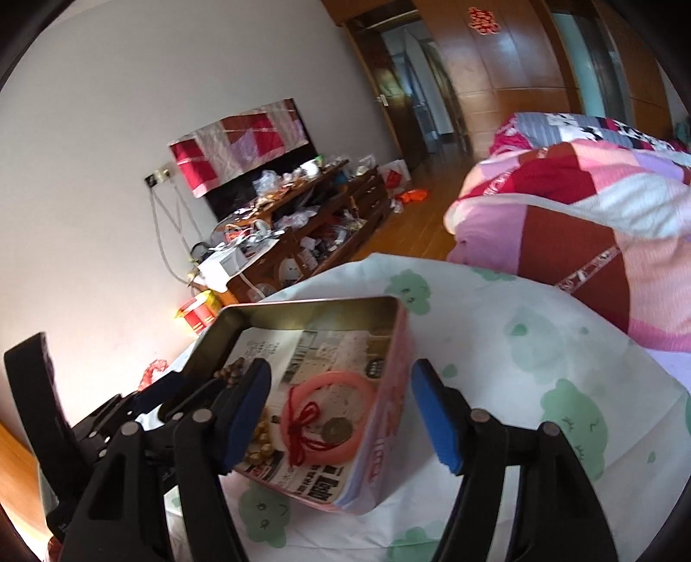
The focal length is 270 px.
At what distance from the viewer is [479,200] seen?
426 mm

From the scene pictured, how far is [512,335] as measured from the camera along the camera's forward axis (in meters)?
0.164

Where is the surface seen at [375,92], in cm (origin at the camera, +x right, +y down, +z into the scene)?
(43.1, -228.5, 231.3)

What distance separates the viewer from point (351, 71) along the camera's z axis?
206.1 cm

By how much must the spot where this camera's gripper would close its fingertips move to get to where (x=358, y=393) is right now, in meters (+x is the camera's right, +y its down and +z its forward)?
(0.015, 0.038, 0.063)

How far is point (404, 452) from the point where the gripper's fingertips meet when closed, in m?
0.078

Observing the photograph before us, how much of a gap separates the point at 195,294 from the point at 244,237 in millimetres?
451

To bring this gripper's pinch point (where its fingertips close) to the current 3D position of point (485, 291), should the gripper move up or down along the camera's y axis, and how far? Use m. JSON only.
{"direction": "up", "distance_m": 0.040}

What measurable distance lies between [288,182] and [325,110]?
1.141 meters

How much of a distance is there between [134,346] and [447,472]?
1.578 meters

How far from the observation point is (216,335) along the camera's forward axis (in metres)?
0.266

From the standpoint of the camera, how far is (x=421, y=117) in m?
3.087

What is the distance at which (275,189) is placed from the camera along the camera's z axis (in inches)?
51.64

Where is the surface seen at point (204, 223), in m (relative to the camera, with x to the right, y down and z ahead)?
(-0.776, -0.419, 1.362)

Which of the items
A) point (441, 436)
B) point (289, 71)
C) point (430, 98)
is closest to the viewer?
point (441, 436)

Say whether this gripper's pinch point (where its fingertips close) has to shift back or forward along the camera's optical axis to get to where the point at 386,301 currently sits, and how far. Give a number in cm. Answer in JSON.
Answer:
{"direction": "forward", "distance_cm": 7.1}

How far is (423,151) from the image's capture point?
3097 mm

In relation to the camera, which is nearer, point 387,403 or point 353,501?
point 353,501

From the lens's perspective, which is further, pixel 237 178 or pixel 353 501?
pixel 237 178

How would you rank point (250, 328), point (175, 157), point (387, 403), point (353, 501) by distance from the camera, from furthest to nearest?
point (175, 157)
point (250, 328)
point (387, 403)
point (353, 501)

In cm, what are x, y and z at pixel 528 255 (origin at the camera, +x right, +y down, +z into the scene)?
(26.8, -5.6, 29.6)

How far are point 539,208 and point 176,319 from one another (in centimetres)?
152.0

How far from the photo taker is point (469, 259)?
0.387 meters

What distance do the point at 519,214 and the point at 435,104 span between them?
392.1 centimetres

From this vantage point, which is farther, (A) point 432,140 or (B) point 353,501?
(A) point 432,140

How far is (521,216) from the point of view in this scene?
32.3cm

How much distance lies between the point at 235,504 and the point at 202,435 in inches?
5.83
